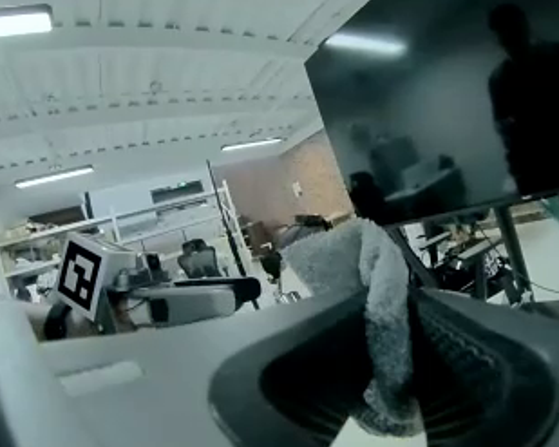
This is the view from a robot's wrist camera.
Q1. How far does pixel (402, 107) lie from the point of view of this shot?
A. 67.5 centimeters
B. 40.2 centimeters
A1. A.

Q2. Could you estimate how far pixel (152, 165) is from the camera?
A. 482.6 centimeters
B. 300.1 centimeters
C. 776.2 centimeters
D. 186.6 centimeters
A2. A.

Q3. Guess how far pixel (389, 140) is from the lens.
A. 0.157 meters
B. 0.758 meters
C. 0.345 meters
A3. B.

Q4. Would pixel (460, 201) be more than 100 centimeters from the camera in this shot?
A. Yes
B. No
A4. B.

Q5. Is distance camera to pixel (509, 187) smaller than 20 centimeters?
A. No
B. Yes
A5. A.

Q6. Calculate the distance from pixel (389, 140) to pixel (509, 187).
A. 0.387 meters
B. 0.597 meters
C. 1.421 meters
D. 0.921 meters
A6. A.

